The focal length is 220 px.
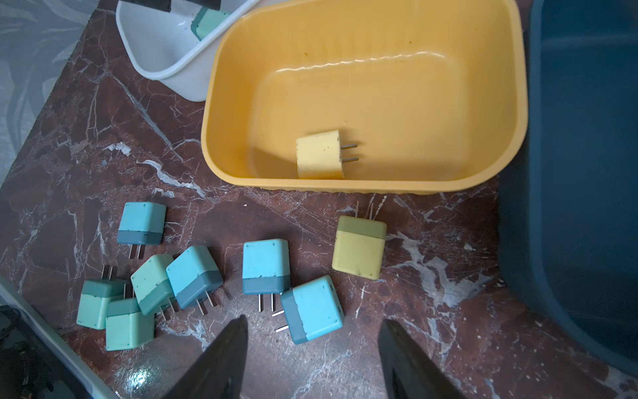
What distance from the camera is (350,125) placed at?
0.771 feet

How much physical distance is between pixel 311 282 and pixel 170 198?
0.682 ft

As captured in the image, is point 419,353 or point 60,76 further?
point 60,76

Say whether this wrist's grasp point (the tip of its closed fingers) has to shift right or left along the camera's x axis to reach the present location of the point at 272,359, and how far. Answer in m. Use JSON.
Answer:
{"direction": "left", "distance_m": 0.038}

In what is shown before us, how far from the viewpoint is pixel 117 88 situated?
34.5 centimetres

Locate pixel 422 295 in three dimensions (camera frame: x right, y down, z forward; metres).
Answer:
(0.097, 0.077, 0.195)

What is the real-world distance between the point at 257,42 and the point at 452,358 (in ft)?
1.07

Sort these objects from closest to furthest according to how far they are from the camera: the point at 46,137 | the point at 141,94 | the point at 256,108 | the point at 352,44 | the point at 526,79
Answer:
the point at 526,79
the point at 352,44
the point at 256,108
the point at 141,94
the point at 46,137

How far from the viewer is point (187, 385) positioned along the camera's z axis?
6.0cm

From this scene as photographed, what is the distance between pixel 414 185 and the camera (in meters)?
0.15

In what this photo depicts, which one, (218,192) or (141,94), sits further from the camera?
(141,94)

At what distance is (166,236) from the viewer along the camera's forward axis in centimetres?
27.2

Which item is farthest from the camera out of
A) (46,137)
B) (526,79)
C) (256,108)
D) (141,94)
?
(46,137)

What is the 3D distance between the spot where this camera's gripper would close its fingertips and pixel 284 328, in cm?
14.2

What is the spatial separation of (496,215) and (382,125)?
0.13 m

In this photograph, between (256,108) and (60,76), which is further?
(60,76)

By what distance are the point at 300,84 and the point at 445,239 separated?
21.4 centimetres

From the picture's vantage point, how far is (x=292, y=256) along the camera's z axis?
0.23 m

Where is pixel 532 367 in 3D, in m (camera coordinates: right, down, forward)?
(0.167, 0.117, 0.168)

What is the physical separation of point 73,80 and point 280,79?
1.262 ft

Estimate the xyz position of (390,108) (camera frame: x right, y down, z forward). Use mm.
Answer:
(81, -88, 227)

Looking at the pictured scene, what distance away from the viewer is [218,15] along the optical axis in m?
0.28

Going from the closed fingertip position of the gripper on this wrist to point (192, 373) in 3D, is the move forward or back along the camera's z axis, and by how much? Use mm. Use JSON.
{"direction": "back", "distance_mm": 31}

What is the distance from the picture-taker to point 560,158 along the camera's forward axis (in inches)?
7.23

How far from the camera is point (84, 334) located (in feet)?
0.91

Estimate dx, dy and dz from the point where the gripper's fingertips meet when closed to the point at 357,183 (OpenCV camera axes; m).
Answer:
(0.032, -0.062, 0.064)

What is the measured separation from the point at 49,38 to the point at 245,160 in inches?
19.66
